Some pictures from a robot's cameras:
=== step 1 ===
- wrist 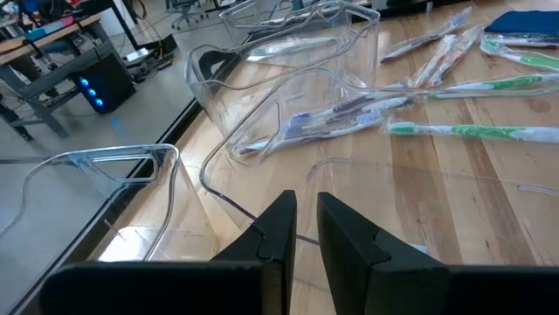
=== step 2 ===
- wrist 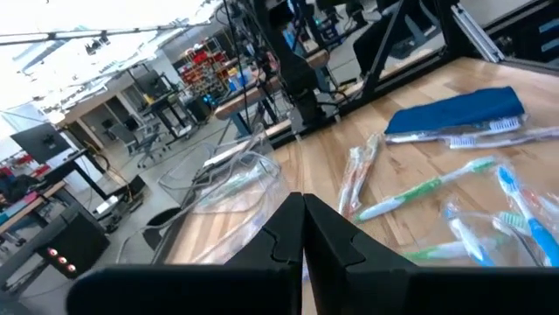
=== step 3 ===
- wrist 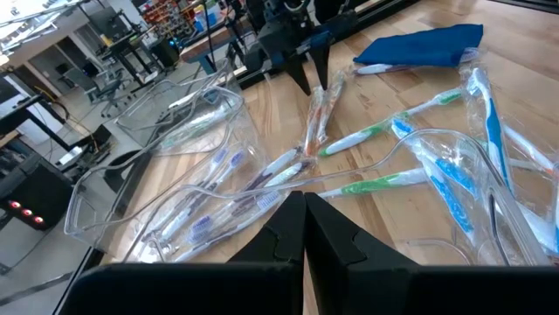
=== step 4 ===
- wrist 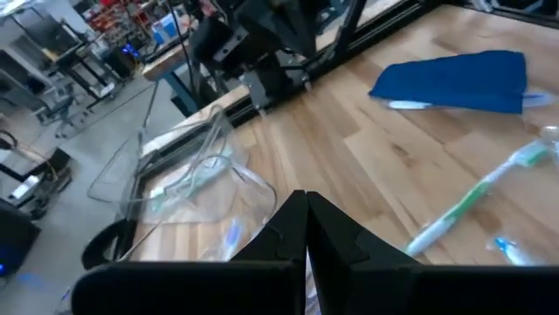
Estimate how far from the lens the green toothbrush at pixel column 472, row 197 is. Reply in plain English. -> I'd say 0.279 metres.
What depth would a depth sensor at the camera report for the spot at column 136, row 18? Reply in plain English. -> I'd estimate 5.087 metres.
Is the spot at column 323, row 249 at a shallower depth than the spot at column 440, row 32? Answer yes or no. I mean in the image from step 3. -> Yes.
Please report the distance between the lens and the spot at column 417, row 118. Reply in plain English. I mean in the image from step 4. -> The depth is 0.389 metres.
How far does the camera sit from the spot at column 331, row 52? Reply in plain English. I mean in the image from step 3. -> Its depth is about 0.637 metres.
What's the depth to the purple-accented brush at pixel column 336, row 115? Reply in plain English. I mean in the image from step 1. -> 0.372 metres or so.
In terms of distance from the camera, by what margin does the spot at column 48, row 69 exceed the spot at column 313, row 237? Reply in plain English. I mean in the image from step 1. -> About 2.819 metres.
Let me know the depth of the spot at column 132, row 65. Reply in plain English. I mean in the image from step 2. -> The spot at column 132, row 65 sits about 5.260 metres away.
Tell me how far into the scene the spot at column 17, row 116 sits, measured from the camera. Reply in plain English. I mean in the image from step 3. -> Looks like 3.404 metres.
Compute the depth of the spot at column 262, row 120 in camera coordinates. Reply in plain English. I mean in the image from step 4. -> 0.582 metres or so.
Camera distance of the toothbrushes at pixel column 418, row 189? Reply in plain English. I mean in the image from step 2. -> 0.364 metres, roughly.
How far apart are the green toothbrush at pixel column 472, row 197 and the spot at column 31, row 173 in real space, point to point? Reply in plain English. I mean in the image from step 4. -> It's about 4.867 metres.
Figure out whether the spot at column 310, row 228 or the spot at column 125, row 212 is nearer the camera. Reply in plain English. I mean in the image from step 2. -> Should be the spot at column 310, row 228.
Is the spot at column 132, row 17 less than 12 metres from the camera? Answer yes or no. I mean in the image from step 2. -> Yes.
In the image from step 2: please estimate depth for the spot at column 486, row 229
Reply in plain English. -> I'd say 0.282 metres.
